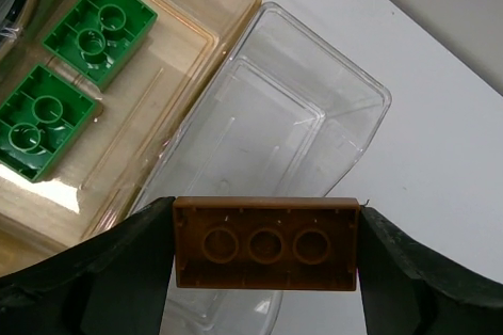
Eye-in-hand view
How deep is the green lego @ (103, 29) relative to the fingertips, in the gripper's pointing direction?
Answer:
about 0.099 meters
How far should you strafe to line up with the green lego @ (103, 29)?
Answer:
0.083 meters to the left
